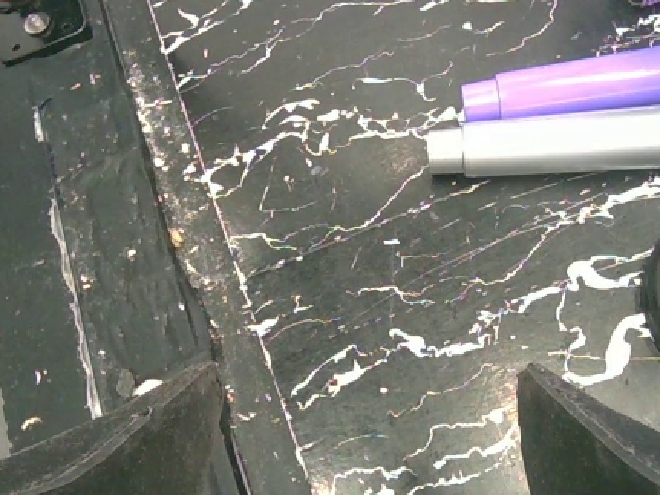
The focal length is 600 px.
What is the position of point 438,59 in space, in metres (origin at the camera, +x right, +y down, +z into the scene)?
(0.071, -0.122, 0.399)

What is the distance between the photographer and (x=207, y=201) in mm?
390

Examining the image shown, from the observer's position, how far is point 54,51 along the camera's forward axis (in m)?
0.471

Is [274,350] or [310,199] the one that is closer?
[274,350]

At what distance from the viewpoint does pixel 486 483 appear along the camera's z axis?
0.930 ft

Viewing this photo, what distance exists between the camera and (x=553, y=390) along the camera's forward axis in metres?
0.117

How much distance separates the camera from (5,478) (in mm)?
79

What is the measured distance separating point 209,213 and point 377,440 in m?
0.177

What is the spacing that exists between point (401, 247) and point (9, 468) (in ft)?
0.912

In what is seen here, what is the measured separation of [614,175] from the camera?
340 millimetres

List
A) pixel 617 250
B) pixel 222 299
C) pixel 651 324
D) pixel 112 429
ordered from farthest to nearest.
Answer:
pixel 222 299, pixel 617 250, pixel 651 324, pixel 112 429

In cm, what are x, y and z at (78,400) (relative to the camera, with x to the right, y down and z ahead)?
(-14.3, 8.8, 34.5)

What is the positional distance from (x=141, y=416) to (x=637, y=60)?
33.4 centimetres

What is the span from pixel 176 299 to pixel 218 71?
0.166 meters

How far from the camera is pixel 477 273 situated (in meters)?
0.331

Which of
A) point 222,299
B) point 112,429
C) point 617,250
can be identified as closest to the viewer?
point 112,429

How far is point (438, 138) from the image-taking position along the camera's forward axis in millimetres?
344

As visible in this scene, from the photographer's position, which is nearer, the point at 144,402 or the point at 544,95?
the point at 144,402

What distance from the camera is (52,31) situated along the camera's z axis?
18.60 inches

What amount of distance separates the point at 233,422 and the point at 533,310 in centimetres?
17.5

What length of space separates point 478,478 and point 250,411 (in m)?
0.128

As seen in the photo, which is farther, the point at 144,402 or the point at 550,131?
the point at 550,131

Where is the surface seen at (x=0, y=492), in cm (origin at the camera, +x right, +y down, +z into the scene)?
(-3.9, 2.9, 7.2)
